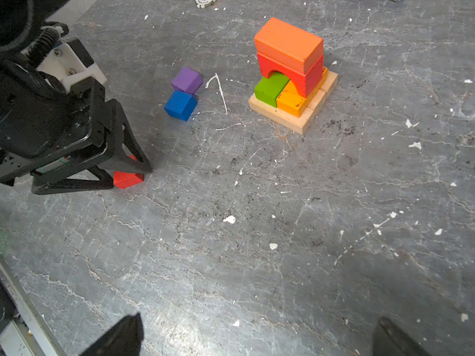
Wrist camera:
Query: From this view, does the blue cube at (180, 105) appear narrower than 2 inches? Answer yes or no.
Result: yes
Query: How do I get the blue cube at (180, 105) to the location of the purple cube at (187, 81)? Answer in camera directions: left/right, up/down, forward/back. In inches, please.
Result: 0.2 inches to the right / 1.3 inches up / 0.5 inches forward
